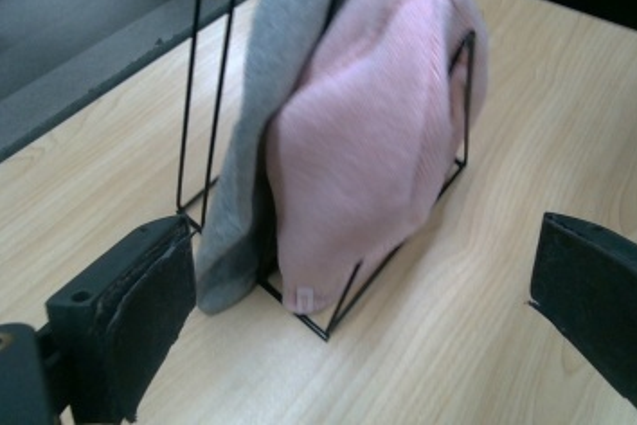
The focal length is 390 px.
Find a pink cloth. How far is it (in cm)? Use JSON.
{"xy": [366, 128], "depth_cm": 14.7}
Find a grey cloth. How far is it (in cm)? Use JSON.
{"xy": [292, 13], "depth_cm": 15.1}
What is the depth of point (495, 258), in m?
0.293
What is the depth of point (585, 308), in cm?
7.9
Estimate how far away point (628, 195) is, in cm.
31.8
